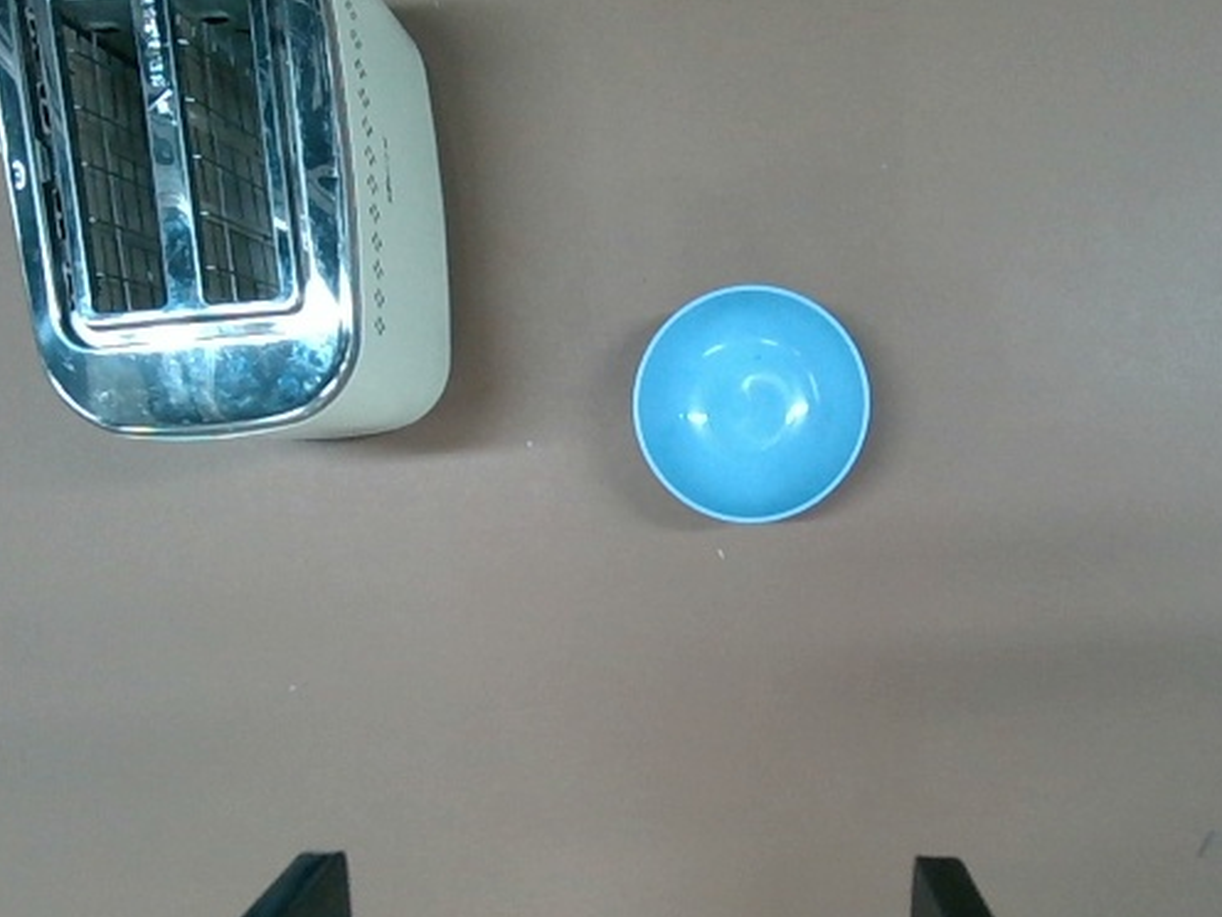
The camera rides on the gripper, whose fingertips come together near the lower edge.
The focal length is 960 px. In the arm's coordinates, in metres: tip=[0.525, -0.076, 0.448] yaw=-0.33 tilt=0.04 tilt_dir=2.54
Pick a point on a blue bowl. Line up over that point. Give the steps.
Blue bowl: pixel (752, 405)
Where the gripper would land: (699, 594)
Gap right in the image ≈ 0.035 m
Gap up in the image ≈ 0.118 m
Image right, in the arm's axes = (cos(yaw), sin(yaw)) = (cos(-0.33), sin(-0.33)) = (0.946, -0.324)
Image up, in the arm's axes = (-sin(yaw), cos(yaw)) = (0.324, 0.946)
Move = gap right × image right + gap up × image up = 0.035 × (0.946, -0.324) + 0.118 × (0.324, 0.946) = (0.071, 0.100) m
New position = tip + move = (0.525, -0.076) + (0.071, 0.100) = (0.596, 0.024) m
Distance to move = √(0.071² + 0.100²) = 0.123 m
Lined up to begin with (within 0.02 m)? 0.123 ≥ 0.02, so no
